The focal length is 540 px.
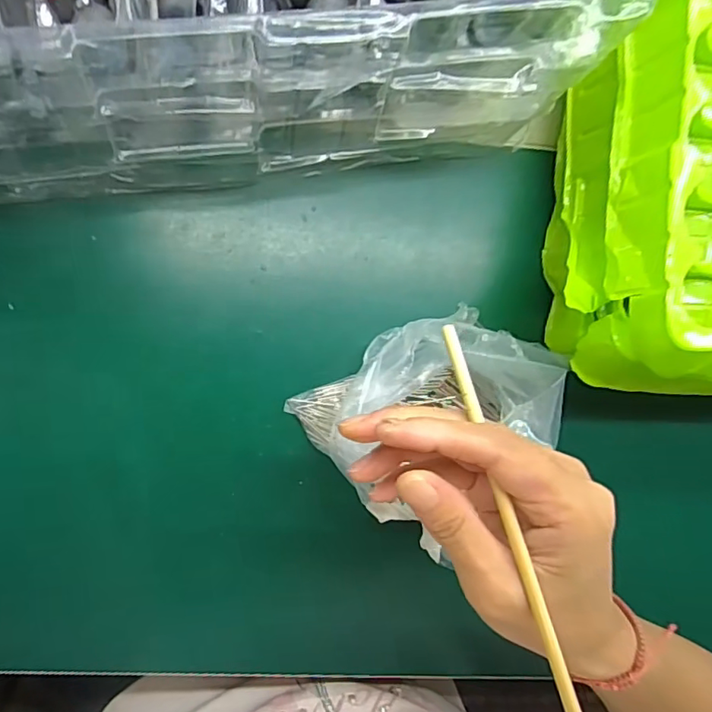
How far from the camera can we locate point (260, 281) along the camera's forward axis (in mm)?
289

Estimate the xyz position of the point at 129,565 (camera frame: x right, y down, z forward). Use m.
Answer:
(-0.129, 0.118, 0.272)

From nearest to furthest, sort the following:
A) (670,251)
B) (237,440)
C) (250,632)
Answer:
(670,251)
(237,440)
(250,632)

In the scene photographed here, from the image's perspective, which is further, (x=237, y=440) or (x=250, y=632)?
(x=250, y=632)

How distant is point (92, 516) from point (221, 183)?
0.623 ft

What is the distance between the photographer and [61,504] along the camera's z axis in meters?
0.268

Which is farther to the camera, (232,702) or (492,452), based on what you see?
(232,702)

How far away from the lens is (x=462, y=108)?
1.011ft

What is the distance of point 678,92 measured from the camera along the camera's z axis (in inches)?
10.55

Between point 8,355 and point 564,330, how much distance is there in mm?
294

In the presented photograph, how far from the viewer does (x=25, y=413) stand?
0.865 ft

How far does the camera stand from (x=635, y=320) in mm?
266

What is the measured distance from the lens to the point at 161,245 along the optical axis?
0.276m

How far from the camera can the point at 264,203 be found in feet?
0.964

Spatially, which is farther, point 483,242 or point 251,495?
point 483,242

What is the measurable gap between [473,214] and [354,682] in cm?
29.0

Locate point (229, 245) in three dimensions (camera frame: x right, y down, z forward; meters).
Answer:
(-0.069, -0.055, 0.287)

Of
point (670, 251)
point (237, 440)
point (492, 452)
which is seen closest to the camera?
point (492, 452)

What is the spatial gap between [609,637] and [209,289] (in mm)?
248

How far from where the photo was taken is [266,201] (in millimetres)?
294

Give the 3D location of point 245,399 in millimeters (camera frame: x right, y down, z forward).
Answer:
(-62, 25, 285)

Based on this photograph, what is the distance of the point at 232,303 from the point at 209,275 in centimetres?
1.9

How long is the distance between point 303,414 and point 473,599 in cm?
12.8
